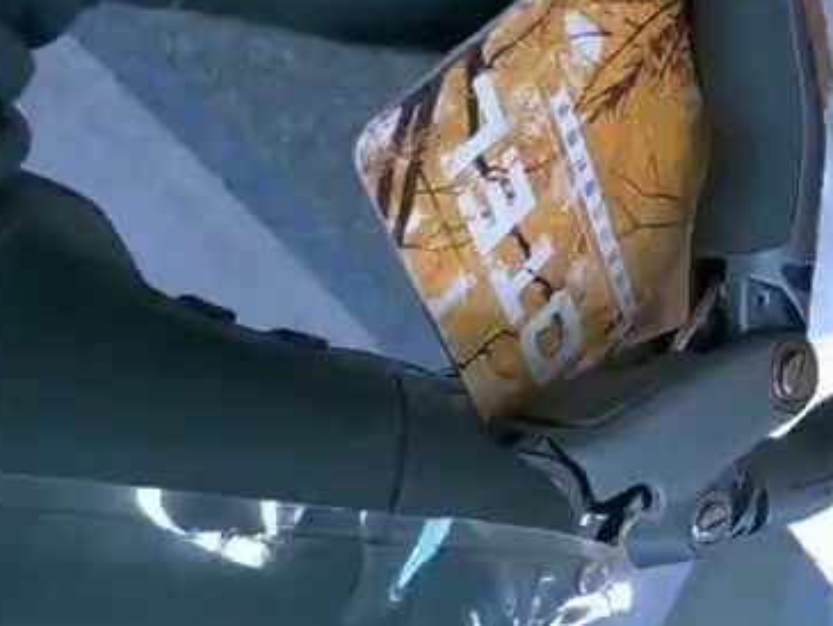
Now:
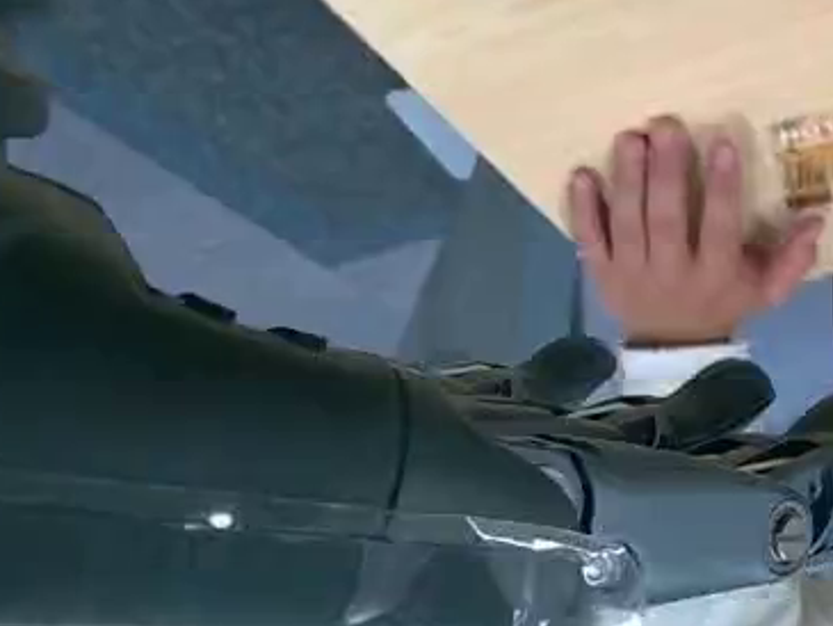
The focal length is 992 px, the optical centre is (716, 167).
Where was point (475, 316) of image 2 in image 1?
out of view
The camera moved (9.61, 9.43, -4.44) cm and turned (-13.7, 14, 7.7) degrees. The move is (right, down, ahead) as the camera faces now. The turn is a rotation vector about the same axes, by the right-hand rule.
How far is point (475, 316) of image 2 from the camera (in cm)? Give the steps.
In image 1: out of view, so can't triangulate
Depth by eye ≈ 134.9 cm
